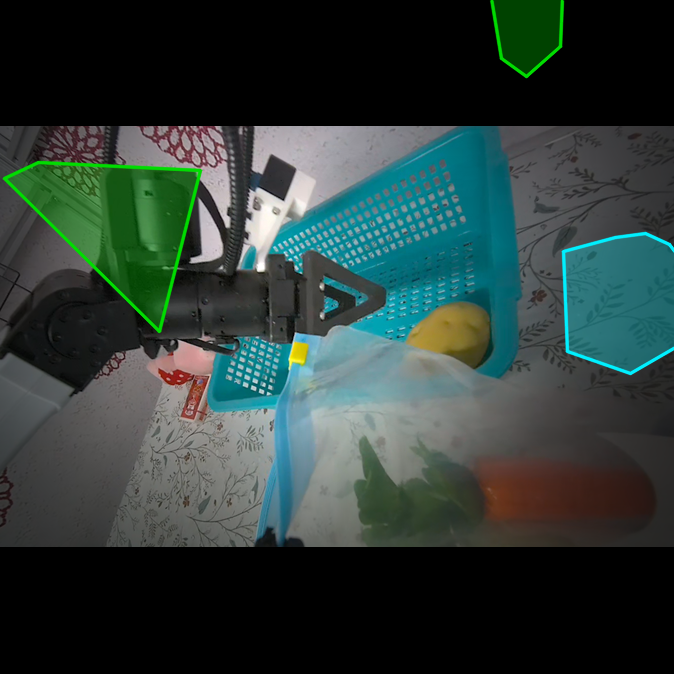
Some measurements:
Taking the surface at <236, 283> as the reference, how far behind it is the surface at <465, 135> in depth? Roughly 10.3cm.
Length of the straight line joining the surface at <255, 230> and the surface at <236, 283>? Around 5.6cm.
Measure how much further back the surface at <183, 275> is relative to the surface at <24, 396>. 6.4cm more distance.
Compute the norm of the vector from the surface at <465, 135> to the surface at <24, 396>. Just about 43.1cm.
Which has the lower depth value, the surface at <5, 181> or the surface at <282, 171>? It looks like the surface at <282, 171> is nearer.
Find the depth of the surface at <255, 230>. Around 29.7cm.
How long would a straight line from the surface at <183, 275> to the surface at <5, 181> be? Straight line: 67.3cm.
